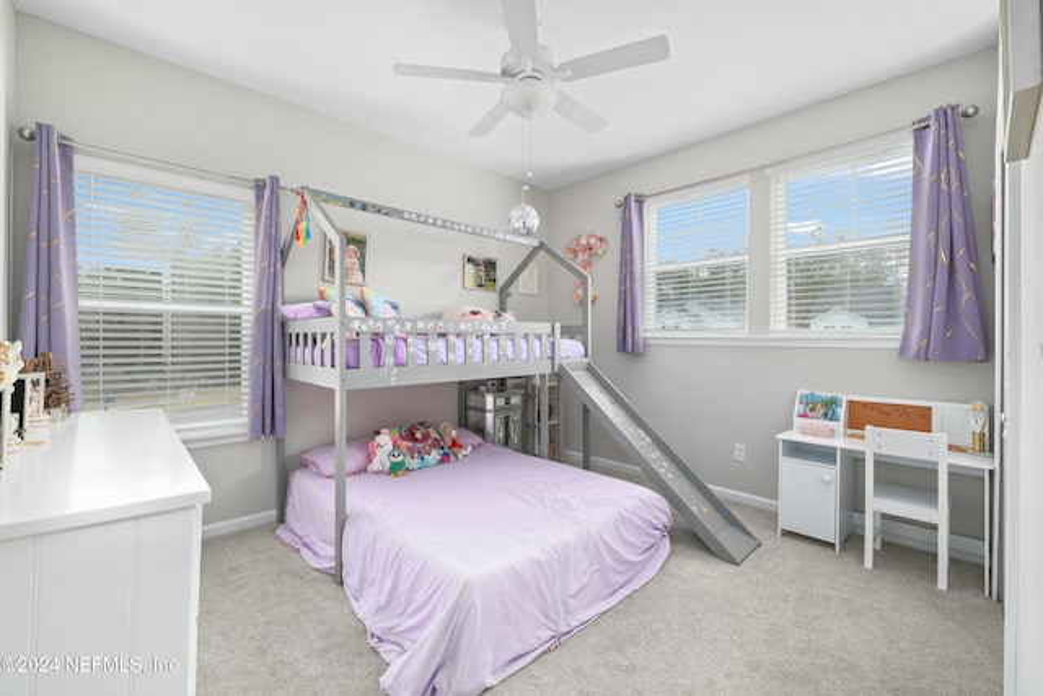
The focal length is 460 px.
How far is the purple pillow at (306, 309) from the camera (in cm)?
269.2
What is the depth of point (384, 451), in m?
2.920
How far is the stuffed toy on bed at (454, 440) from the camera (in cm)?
335.2
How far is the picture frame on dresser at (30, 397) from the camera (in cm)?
131.9
